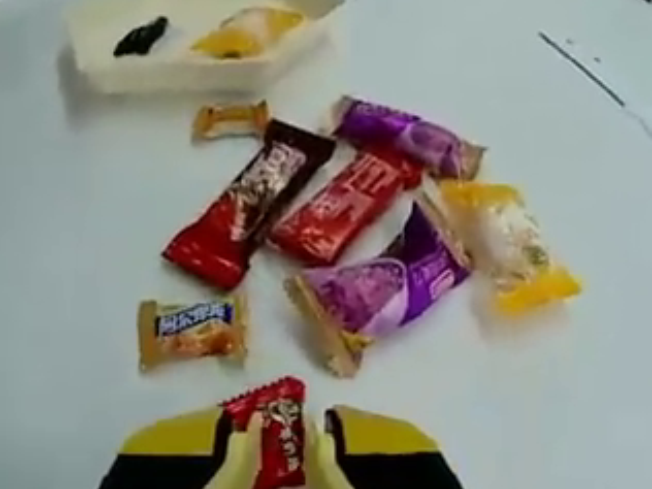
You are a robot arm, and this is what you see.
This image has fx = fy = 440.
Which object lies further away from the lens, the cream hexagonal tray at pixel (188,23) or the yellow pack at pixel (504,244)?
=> the cream hexagonal tray
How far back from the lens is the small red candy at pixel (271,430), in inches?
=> about 5 inches
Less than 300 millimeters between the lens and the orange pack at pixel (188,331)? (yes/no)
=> yes
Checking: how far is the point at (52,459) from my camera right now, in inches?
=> about 5 inches
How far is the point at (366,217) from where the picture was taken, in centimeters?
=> about 19 centimeters
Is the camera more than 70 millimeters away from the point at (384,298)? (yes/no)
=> yes
